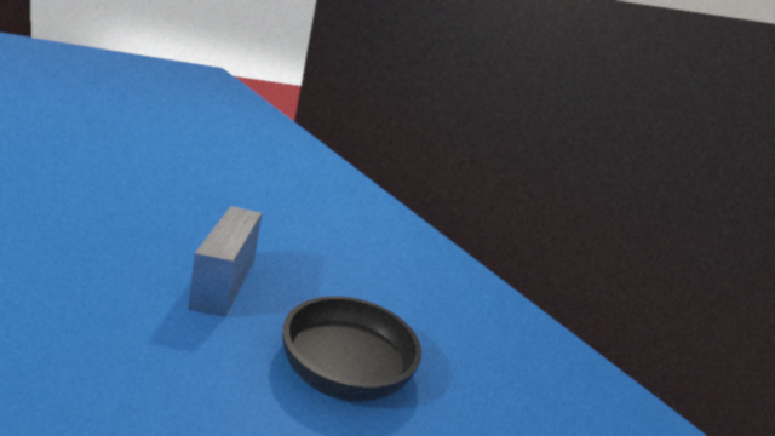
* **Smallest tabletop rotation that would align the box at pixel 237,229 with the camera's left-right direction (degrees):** 89
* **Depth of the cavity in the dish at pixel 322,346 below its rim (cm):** 2
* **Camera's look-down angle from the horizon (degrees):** 22
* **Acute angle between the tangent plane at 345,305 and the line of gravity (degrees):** 13
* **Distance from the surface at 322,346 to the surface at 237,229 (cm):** 13
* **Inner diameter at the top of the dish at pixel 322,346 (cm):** 10
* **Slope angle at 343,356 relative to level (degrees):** 0
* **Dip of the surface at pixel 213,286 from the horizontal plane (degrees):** 90
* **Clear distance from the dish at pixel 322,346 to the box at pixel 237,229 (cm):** 5
